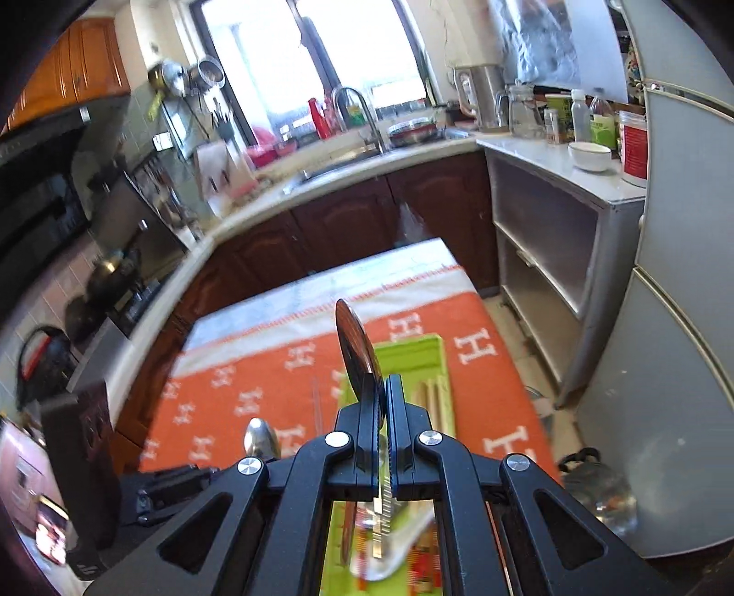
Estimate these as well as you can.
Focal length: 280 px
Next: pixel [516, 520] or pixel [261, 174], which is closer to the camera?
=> Pixel [516, 520] is closer.
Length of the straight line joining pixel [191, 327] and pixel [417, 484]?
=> Roughly 37 inches in a straight line.
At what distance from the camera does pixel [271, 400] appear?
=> It's 16 inches away.
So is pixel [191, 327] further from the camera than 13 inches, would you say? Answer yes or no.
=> yes
